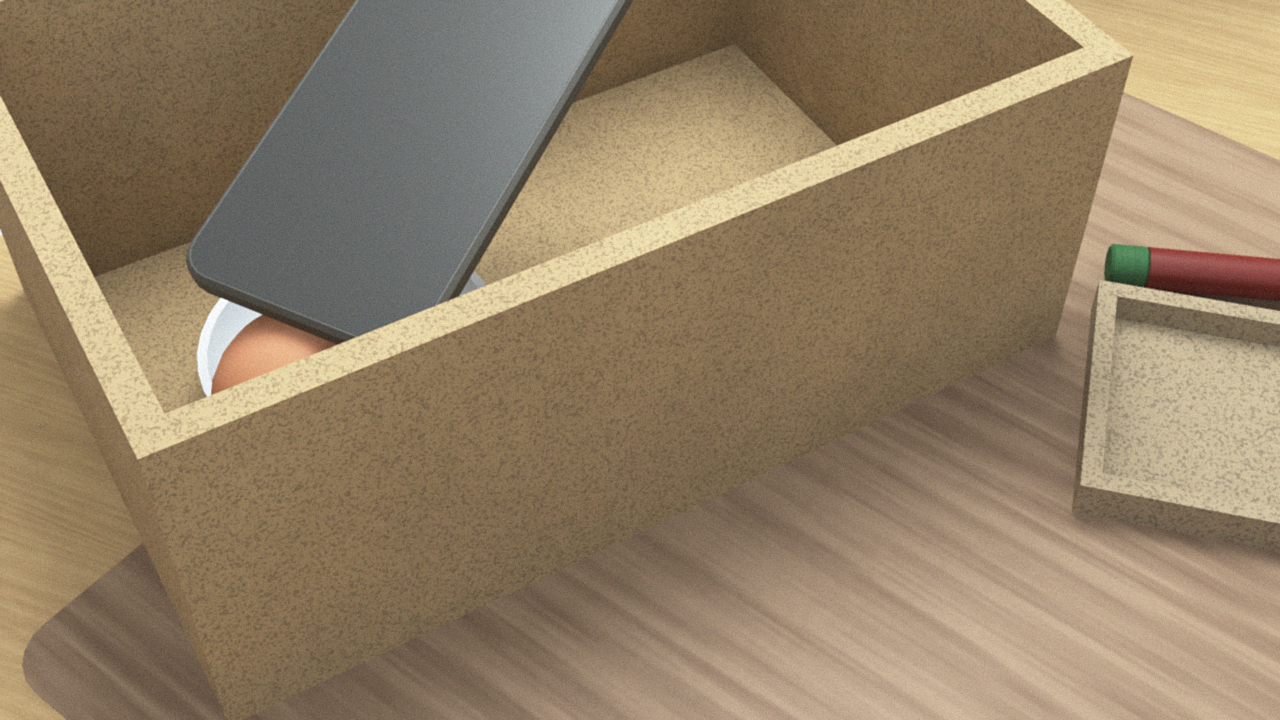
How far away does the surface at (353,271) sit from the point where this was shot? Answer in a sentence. The image puts the surface at (353,271) at a depth of 46.0cm.
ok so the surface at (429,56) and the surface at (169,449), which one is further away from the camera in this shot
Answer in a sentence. Seen from the camera, of the surface at (429,56) and the surface at (169,449) the further one is the surface at (429,56).
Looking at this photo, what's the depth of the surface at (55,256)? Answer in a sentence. The camera's distance to the surface at (55,256) comes out to 42.9cm.
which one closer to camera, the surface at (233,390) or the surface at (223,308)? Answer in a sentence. Of the surface at (233,390) and the surface at (223,308), the lower depth value goes to the surface at (233,390).
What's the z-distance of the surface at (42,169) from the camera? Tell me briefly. Measured from the camera, the surface at (42,169) is 54.9cm away.
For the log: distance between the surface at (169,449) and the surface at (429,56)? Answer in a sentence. Taking depth into account, the surface at (169,449) and the surface at (429,56) are 16.0cm apart.
